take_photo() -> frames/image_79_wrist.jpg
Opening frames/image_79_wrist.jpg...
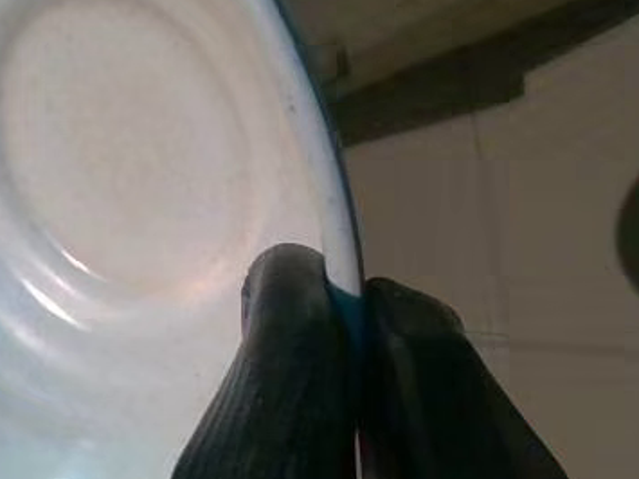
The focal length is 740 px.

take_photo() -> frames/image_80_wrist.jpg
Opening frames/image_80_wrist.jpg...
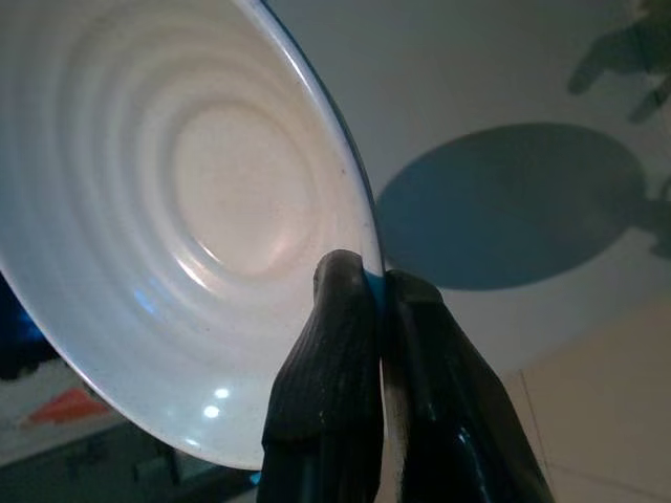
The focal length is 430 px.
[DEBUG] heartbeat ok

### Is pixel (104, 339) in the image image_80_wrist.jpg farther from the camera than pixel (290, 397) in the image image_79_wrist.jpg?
yep

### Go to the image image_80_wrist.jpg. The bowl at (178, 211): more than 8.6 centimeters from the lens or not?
yep

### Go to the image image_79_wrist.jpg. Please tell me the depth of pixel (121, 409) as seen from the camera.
16.1 centimeters

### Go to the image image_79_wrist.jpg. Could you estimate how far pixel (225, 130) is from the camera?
13.0 centimeters

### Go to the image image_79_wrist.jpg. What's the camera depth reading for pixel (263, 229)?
13.0 centimeters

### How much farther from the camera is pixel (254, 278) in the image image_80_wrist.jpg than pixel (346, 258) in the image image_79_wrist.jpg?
8.4 centimeters

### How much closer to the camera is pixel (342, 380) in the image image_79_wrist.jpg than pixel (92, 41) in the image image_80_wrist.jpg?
5.9 centimeters

